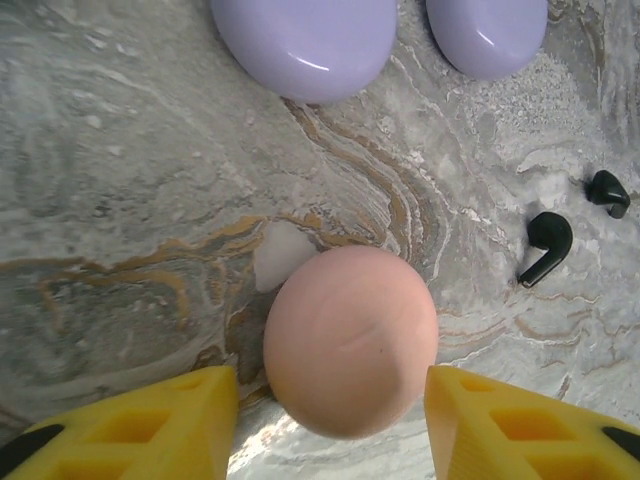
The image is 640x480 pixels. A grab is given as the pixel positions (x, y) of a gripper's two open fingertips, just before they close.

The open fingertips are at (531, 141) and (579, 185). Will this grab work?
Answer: No

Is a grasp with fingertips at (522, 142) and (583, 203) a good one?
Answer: No

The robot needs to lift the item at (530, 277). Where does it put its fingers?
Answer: [[502, 217], [568, 269]]

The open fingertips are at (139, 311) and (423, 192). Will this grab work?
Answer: No

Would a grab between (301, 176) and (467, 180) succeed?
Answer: No

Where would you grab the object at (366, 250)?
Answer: [[296, 467], [375, 214]]

